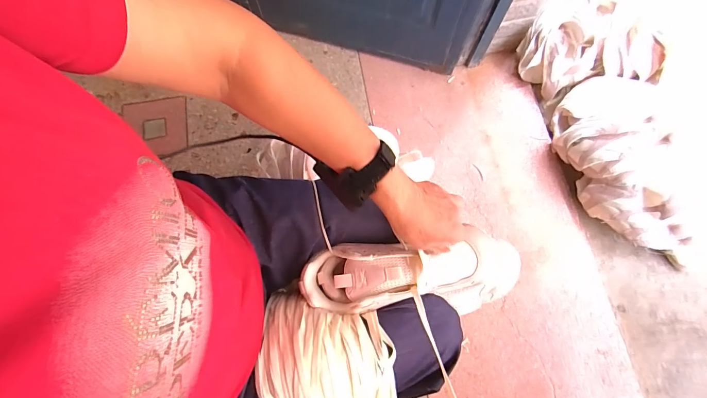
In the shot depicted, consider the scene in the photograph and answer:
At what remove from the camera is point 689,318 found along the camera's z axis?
0.86 meters

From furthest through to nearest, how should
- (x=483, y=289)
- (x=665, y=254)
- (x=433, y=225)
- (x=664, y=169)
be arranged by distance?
(x=665, y=254) → (x=664, y=169) → (x=483, y=289) → (x=433, y=225)

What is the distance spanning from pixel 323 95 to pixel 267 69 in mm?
47

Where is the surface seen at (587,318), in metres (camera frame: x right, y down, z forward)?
(0.583, 0.299, 0.841)

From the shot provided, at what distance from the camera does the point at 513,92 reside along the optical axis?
40.00 inches

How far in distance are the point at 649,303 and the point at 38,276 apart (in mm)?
1189

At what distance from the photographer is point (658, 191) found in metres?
0.79

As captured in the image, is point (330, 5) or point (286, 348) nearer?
point (286, 348)

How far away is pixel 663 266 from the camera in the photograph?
90.5 centimetres

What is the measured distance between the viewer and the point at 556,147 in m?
0.93

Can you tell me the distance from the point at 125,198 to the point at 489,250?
39.7 centimetres

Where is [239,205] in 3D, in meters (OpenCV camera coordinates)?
(-0.148, 0.008, 0.438)

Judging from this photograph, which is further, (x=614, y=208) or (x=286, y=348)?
(x=614, y=208)

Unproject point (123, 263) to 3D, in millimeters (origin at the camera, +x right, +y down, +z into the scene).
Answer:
(-110, 31, 161)

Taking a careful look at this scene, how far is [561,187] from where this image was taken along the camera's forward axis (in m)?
0.94

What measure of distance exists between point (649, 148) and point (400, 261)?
2.452 ft

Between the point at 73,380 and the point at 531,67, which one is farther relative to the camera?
the point at 531,67

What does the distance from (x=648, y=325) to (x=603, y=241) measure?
22.7 cm

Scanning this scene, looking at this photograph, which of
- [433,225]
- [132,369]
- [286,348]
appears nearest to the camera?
[132,369]

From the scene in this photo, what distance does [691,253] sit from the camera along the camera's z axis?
0.91 meters

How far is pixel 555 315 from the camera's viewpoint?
0.84 metres

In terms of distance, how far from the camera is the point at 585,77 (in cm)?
98.0

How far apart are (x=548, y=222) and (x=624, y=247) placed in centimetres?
19.7
